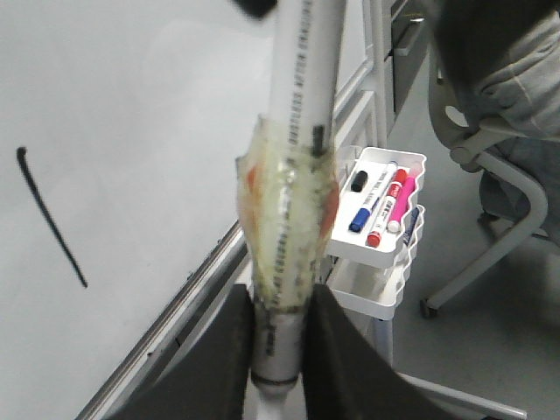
pixel (16, 171) z-depth (centimeters)	16.2
pixel (293, 183) range from camera (centimeters)	9.5
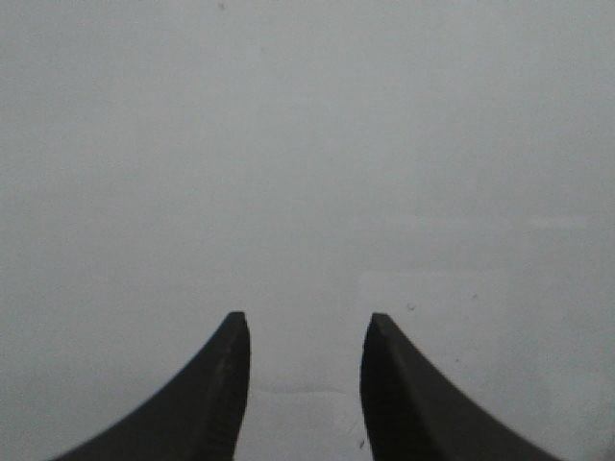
pixel (413, 157) z-depth (centimeters)	23.1
pixel (242, 329) range from camera (centimeters)	11.9
